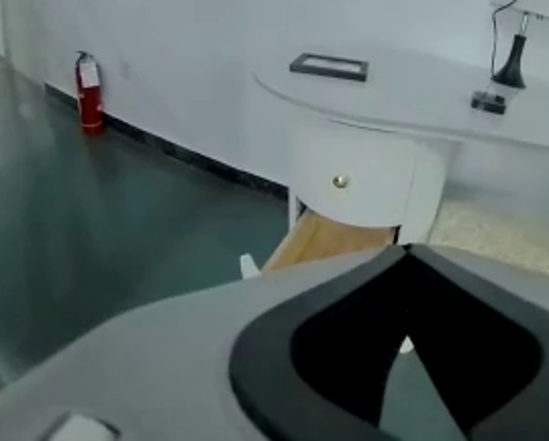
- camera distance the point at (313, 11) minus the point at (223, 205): -0.587 meters.
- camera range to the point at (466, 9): 0.616 meters.
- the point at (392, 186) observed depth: 0.564 meters.
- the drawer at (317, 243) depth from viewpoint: 0.851 meters.
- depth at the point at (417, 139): 0.494 meters.
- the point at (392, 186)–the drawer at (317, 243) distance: 0.329 meters.
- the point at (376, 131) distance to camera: 0.491 meters.
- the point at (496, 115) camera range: 0.418 meters.
